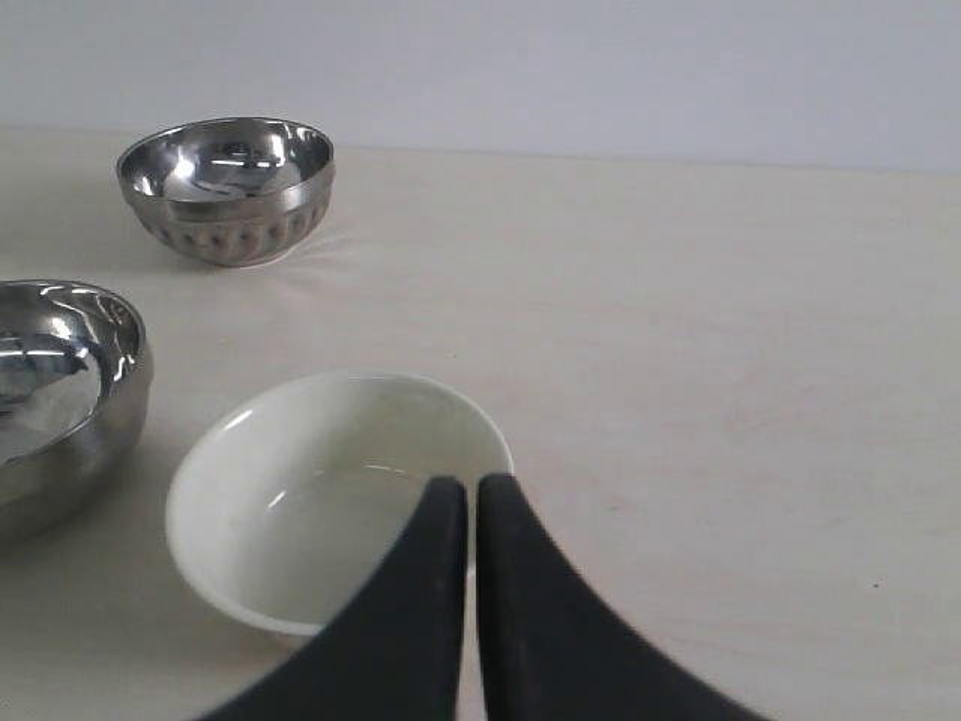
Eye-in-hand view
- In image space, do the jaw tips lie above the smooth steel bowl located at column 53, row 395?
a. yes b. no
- b.
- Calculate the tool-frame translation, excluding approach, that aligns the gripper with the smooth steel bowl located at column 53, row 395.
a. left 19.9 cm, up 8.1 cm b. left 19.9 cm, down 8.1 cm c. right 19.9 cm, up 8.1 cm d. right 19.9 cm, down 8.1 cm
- b.
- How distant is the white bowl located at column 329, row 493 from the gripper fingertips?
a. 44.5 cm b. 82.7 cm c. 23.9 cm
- c.
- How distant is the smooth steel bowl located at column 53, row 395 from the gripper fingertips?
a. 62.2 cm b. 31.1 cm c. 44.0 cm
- b.
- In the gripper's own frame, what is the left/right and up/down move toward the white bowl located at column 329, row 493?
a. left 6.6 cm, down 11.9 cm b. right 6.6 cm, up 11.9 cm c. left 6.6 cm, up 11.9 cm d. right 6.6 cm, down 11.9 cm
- a.
